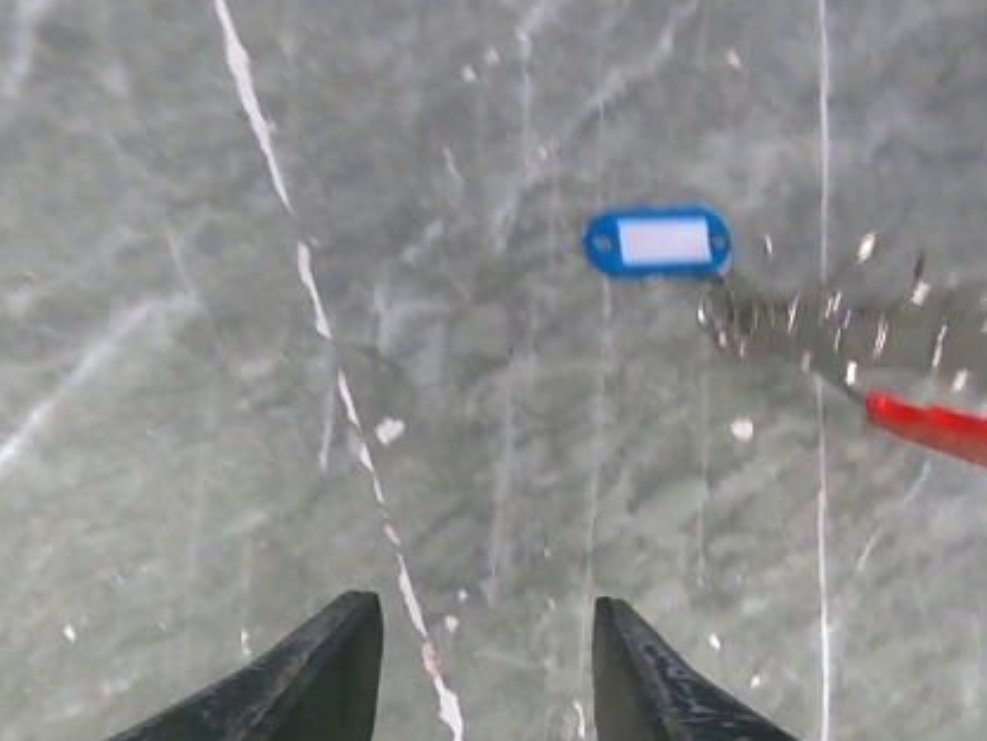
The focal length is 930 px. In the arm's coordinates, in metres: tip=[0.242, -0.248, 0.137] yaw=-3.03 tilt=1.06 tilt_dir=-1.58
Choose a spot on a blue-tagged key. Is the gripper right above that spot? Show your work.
Blue-tagged key: pixel (628, 240)
Going straight down, the gripper lands at: (444, 646)
Error right in the image: about 0.055 m
Error up in the image: about 0.128 m
Image right, in the arm's axes = (cos(yaw), sin(yaw)) = (cos(-3.03), sin(-3.03)) = (-0.994, -0.111)
Image up, in the arm's axes = (-sin(yaw), cos(yaw)) = (0.111, -0.994)
Move = error right * image right + error up * image up = 0.055 * (-0.994, -0.111) + 0.128 * (0.111, -0.994) = (-0.040, -0.133) m
Target = tip + move = (0.242, -0.248) + (-0.040, -0.133) = (0.202, -0.381) m
Length of the move = sqrt((-0.040)^2 + (-0.133)^2) = 0.139 m
Lined up (within 0.02 m)? 0.139 >= 0.02, so no
